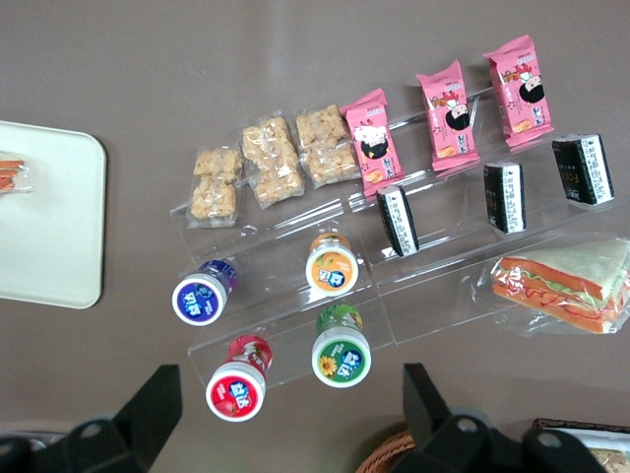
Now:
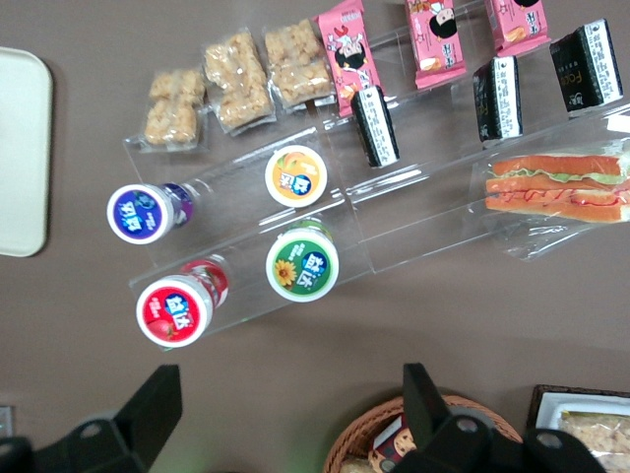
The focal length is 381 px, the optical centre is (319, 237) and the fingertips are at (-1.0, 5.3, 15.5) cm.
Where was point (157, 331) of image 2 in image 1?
[222, 409]
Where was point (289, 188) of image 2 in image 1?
[326, 282]
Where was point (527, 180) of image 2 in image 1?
[528, 281]
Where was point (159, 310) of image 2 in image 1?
[225, 394]
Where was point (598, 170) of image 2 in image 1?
[586, 292]
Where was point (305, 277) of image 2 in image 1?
[344, 369]
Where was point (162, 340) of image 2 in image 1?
[226, 416]
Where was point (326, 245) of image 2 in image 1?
[361, 344]
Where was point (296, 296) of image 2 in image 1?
[336, 383]
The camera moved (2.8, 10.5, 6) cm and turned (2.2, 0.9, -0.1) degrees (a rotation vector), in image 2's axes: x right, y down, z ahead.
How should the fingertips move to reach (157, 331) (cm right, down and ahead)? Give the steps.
Same point in image 1: (222, 409)
Lens distortion: small
With the camera's turn undone = (222, 409) rotated by (-2.2, -0.9, 0.1) degrees = (213, 428)
Disparity in y = 428 - 331 = 97 px
Pixels from centre = 428 - 237 = 191 px
Depth = (focal length · move down - pixels from centre · move ahead) / disparity = (381 · 10.5 - 191 · 6) / 97 = (4000.5 - 1146) / 97 = 2854.5 / 97 = 29.4 cm
Right of the camera ≈ -12.6 cm
Down from the camera ≈ 7.4 cm
From the fingertips = (right, down, depth) - fingertips = (-12.6, 7.4, 29.4) - (-1.0, 5.3, 15.5) = (-11.6, 2.1, 13.9) cm
Between the fingers? no
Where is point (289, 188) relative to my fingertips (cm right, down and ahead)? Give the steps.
Same point in image 1: (326, 282)
Lens distortion: small
With the camera's turn undone = (326, 282) rotated by (-2.2, -0.9, 0.1) degrees = (320, 297)
Disparity in y = 297 - 188 = 109 px
Pixels from centre = 297 - 237 = 60 px
Depth = (focal length · move down - pixels from centre · move ahead) / disparity = (381 · 10.5 - 60 · 6) / 109 = (4000.5 - 360) / 109 = 3640.5 / 109 = 33.4 cm
Right of the camera = (x - centre x) · depth / focal length = (289 - 319) · 33.4 / 381 = -2.6 cm
Down from the camera = (y - centre y) · depth / focal length = (188 - 237) · 33.4 / 381 = -4.3 cm
From the fingertips = (right, down, depth) - fingertips = (-2.6, -4.3, 33.4) - (-1.0, 5.3, 15.5) = (-1.6, -9.6, 17.9) cm
Between the fingers? no
